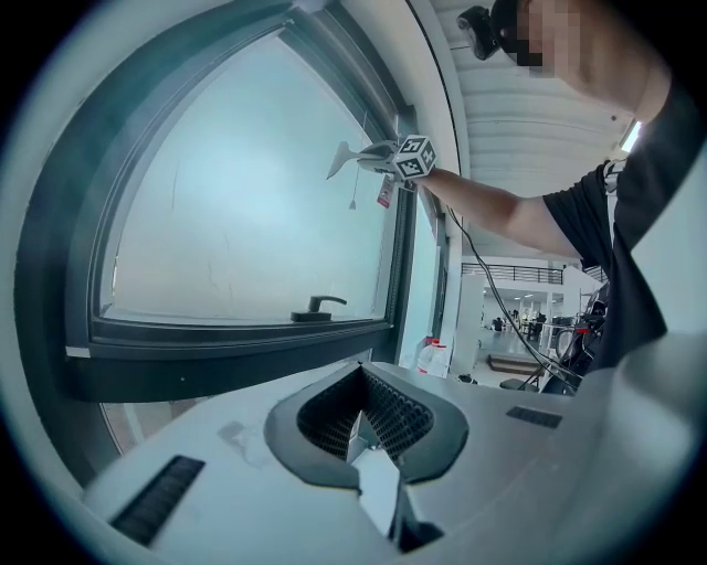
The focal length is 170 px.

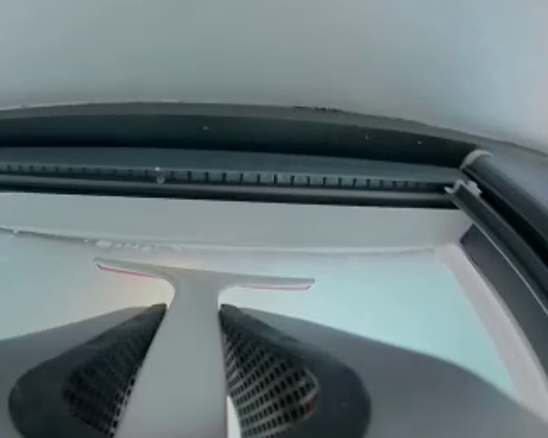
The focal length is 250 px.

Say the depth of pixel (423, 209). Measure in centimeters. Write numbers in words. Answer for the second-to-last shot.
One hundred forty-one centimetres
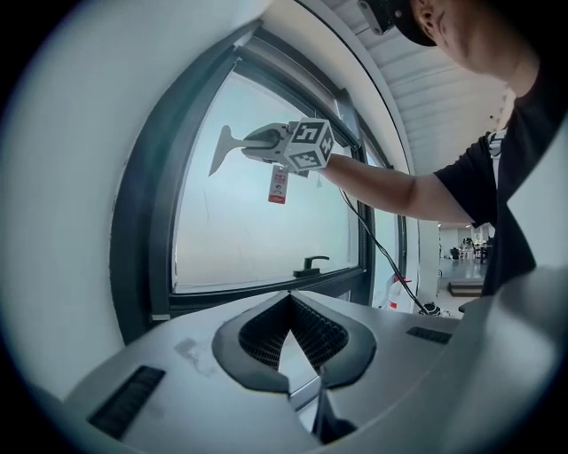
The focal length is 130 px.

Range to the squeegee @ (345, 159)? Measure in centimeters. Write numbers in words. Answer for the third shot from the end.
Forty centimetres
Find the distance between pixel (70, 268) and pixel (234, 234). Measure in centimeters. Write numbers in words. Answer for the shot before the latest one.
Sixteen centimetres
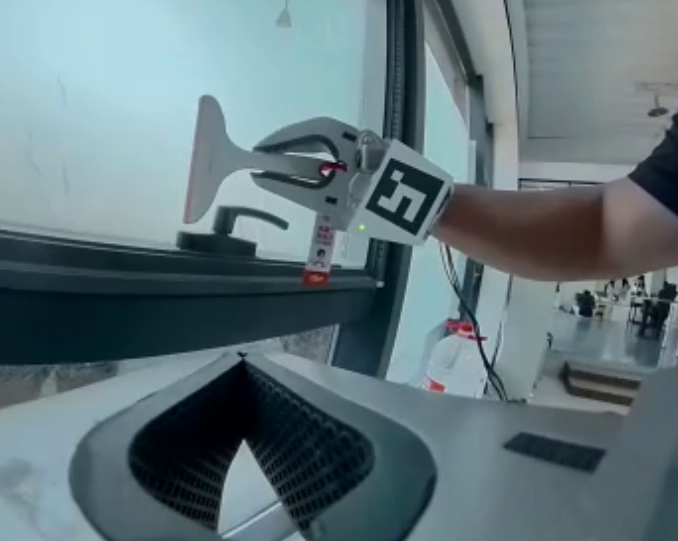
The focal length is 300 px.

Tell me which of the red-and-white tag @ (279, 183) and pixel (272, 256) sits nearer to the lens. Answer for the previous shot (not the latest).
The red-and-white tag @ (279, 183)
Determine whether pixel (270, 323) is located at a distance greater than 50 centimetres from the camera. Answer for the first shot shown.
No
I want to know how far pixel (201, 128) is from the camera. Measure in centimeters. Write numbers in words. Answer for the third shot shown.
Twenty-seven centimetres
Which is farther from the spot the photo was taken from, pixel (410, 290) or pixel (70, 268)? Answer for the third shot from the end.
Pixel (410, 290)
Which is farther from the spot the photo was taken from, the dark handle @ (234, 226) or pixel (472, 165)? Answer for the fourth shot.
Pixel (472, 165)
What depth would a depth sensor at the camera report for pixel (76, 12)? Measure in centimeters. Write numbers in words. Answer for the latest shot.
Fifteen centimetres
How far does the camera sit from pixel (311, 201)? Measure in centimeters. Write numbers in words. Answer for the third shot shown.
Fifty-three centimetres
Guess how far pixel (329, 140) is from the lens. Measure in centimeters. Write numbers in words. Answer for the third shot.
Twenty-two centimetres
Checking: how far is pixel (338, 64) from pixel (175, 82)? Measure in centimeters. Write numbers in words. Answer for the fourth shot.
Thirty-eight centimetres
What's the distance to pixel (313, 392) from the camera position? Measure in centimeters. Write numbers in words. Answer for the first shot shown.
Seven centimetres
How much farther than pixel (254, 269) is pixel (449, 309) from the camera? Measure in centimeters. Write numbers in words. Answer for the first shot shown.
Two hundred sixty centimetres
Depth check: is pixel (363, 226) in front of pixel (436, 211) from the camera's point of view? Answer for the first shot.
Yes
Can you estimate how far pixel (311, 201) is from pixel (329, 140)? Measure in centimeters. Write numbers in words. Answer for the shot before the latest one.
Thirty-one centimetres
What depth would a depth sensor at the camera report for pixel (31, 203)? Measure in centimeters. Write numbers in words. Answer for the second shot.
Eighteen centimetres
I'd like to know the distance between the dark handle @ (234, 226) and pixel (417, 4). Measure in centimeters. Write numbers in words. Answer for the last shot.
Seventy-eight centimetres
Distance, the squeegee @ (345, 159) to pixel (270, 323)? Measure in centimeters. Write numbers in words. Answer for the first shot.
Forty-six centimetres
